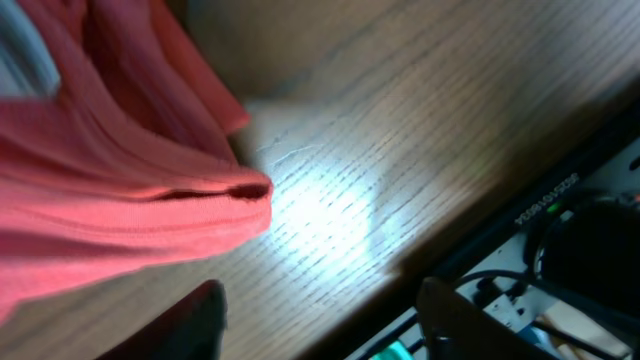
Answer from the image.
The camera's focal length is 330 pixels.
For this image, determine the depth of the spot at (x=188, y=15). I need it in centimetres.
14.3 centimetres.

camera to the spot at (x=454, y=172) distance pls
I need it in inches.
7.7 inches from the camera.

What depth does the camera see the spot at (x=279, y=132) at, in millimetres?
Close to 168 millimetres.

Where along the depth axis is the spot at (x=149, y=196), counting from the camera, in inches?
Depth: 5.8 inches.

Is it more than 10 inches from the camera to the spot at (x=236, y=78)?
No

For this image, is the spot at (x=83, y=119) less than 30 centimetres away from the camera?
Yes

